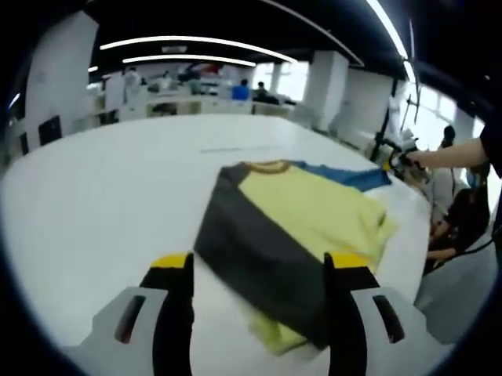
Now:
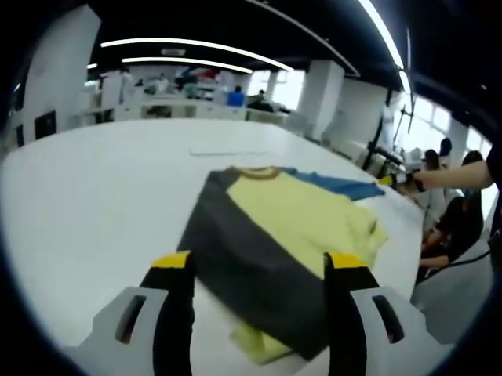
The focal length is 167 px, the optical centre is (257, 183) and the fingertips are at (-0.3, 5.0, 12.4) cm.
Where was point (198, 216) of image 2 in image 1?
[212, 213]
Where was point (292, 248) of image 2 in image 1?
[305, 241]
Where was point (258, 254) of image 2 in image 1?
[272, 247]
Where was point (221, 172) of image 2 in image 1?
[232, 168]
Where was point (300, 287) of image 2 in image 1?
[314, 279]
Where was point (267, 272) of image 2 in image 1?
[282, 265]
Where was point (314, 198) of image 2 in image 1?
[324, 191]
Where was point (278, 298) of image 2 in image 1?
[293, 290]
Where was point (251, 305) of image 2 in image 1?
[267, 297]
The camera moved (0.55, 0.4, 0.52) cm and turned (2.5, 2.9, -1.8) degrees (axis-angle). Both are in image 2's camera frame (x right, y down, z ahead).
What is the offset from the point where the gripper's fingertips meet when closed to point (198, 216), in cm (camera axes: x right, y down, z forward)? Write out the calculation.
Match in image 1: (212, 213)
Lens distortion: small
Without the rotation = (212, 213) rotated by (-2.5, -2.9, 1.8) degrees = (201, 220)
Shift in y = 220 - 216 = 4 px, too small to triangulate
Depth by eye ≈ 23.0 cm
Right of the camera ≈ -8.7 cm
Down from the camera ≈ 4.8 cm
From the fingertips = (right, down, depth) - fingertips = (-8.7, 4.8, 23.0) - (-0.3, 5.0, 12.4) = (-8.4, -0.2, 10.6) cm
Between the fingers? no
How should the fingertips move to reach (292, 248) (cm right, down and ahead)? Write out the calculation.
Match in image 1: (305, 241)
Lens distortion: small
Without the rotation = (305, 241) rotated by (-2.5, -2.9, 1.8) degrees = (295, 250)
Shift in x = 295 - 292 = 3 px, too small to triangulate
Depth by eye ≈ 21.4 cm
Right of the camera ≈ 4.8 cm
Down from the camera ≈ 9.0 cm
From the fingertips = (right, down, depth) - fingertips = (4.8, 9.0, 21.4) - (-0.3, 5.0, 12.4) = (5.1, 4.0, 9.0) cm
Between the fingers? no
